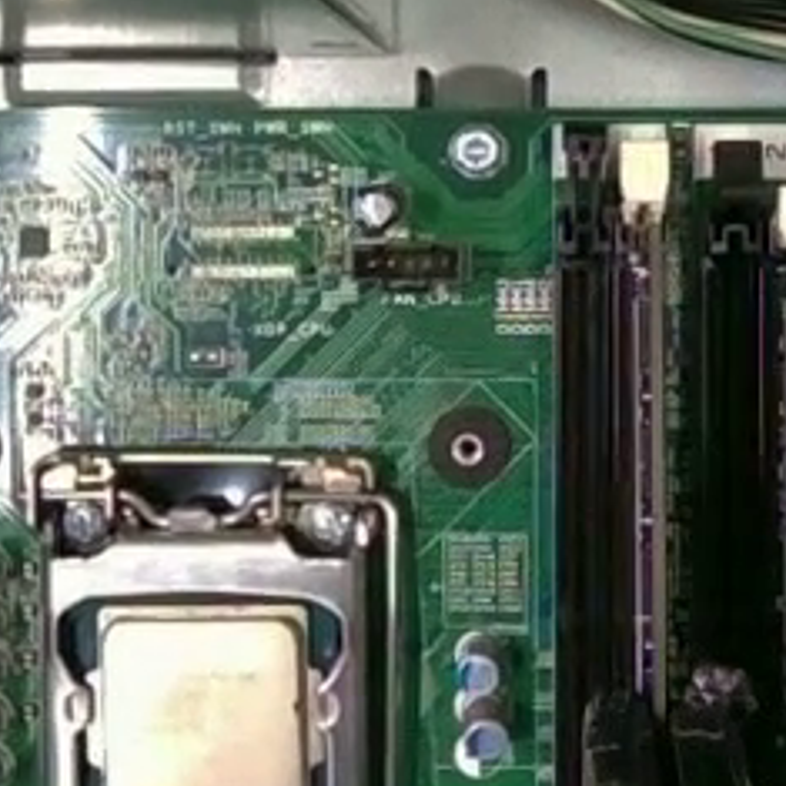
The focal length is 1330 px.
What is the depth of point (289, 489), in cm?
19.2
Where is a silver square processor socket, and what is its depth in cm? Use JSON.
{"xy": [202, 683], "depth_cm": 18.9}
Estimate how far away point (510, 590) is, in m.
0.20
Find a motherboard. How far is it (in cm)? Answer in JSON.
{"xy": [68, 516], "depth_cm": 19.1}
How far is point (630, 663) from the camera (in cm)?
17.9
